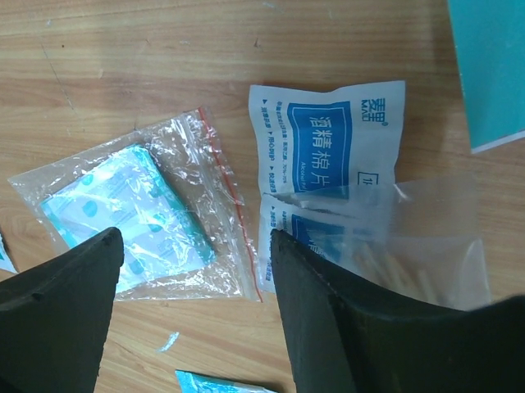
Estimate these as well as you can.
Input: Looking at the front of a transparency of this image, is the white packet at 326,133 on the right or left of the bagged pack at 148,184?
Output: Right.
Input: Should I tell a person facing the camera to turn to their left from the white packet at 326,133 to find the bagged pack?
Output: No.
